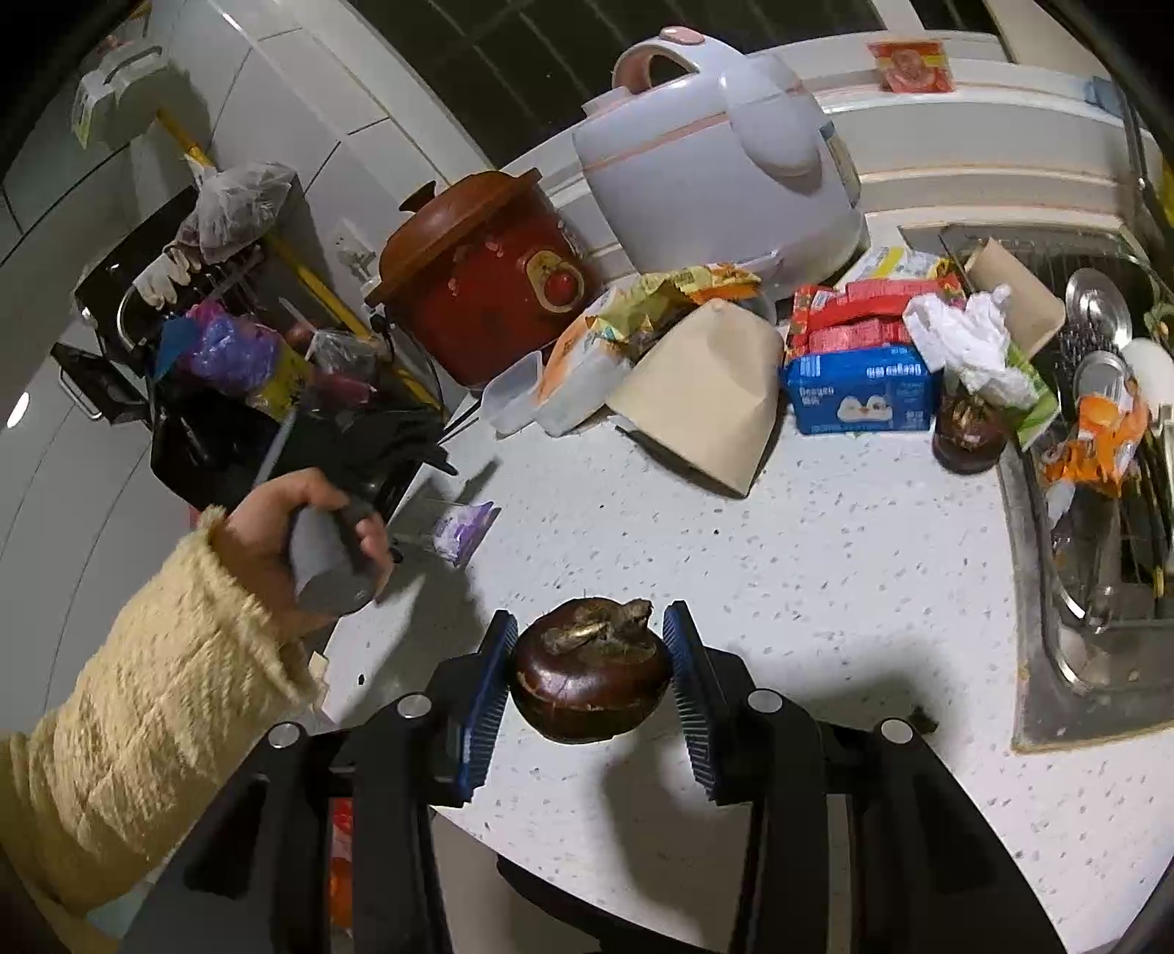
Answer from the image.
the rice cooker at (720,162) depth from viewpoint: 20.7 cm
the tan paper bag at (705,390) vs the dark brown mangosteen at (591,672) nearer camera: the dark brown mangosteen
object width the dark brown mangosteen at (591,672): 3.7 cm
